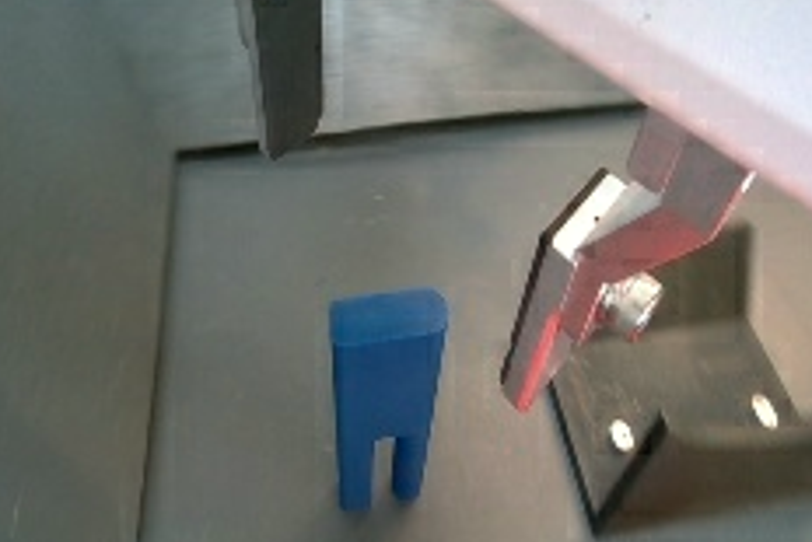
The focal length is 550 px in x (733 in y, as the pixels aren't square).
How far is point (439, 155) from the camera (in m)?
0.372
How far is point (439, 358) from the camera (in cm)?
19.2
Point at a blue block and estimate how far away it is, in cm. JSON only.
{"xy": [386, 347], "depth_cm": 18.1}
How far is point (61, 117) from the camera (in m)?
0.294
